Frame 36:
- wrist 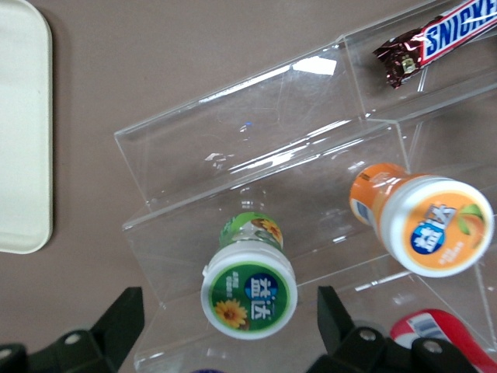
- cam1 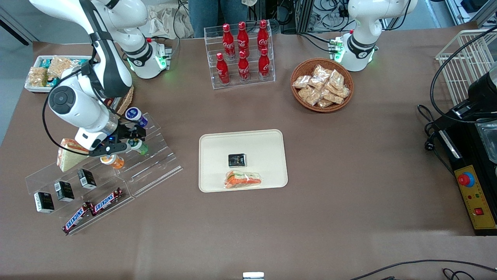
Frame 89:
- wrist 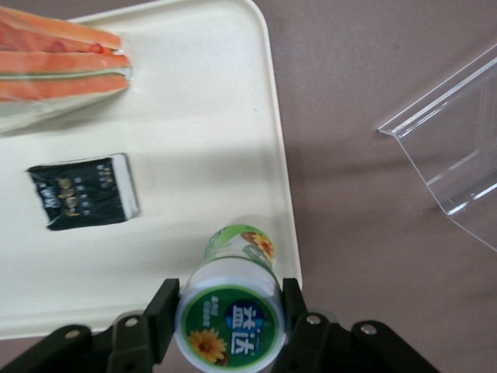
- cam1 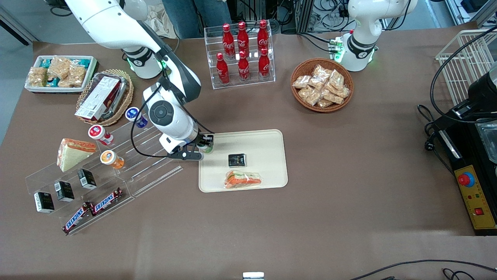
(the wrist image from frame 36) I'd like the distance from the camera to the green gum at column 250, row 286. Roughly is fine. ~17 centimeters
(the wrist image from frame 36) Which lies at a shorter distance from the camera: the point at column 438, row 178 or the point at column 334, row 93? the point at column 438, row 178
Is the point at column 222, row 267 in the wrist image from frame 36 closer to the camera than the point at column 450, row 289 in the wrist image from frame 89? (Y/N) Y
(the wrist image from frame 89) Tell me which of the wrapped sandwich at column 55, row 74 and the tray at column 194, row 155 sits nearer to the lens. the wrapped sandwich
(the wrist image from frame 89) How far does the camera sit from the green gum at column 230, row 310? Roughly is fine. ~14 centimeters
